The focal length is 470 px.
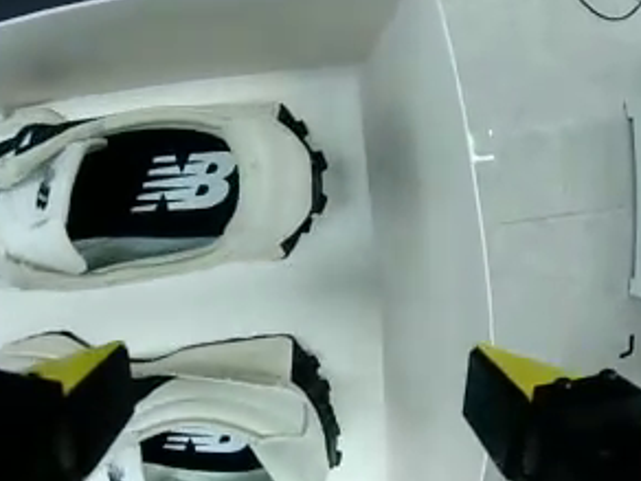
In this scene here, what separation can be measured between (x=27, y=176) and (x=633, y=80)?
142.9 cm

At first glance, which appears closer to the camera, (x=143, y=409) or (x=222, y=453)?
(x=143, y=409)

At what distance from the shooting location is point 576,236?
111.5 cm

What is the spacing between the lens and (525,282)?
1.125m

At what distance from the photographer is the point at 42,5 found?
24.7cm

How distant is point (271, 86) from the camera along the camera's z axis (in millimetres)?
262

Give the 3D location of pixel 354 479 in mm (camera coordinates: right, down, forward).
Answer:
(26, 175, 304)

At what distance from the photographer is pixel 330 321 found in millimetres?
285

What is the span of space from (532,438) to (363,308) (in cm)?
21.0

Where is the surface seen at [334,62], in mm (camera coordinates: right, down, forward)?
(9, -99, 246)

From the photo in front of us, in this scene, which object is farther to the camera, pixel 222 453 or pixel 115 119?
pixel 222 453

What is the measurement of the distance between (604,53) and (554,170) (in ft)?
1.263

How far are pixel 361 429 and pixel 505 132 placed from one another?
95.8 cm

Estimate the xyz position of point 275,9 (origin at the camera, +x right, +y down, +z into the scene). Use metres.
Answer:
(-0.016, -0.084, 0.153)

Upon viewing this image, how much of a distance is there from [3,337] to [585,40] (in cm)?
136.6

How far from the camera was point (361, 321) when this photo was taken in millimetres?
286

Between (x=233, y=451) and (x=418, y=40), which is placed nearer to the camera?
(x=418, y=40)

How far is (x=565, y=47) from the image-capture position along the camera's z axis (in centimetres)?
103.4

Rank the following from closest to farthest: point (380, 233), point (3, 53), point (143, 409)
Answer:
point (3, 53) < point (143, 409) < point (380, 233)

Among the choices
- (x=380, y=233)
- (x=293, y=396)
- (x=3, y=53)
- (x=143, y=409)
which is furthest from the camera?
(x=380, y=233)

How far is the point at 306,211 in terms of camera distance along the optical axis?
19.8 cm

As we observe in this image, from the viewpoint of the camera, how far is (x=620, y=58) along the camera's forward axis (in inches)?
41.18

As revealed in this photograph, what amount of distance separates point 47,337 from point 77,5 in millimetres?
231
